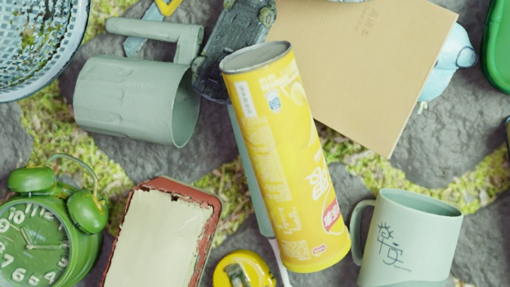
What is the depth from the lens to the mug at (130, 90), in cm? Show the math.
Edge pixels: (72, 99), (200, 98)
True size parallel to the image plane ≈ 12.9 cm
Size in pixels = √((200 − 72)² + (99 − 98)²) = 128 px
Focal length ≈ 750 px
Depth = focal length × true size ÷ size in pixels = 750 × 12.9 ÷ 128 = 75.6 cm
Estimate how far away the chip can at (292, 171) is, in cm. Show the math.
Edge pixels: (251, 45), (323, 270)
True size parallel to the image plane ≈ 22.2 cm
Size in pixels = √((323 − 251)² + (270 − 45)²) = 236 px
Depth = focal length × true size ÷ size in pixels = 750 × 22.2 ÷ 236 = 70.6 cm
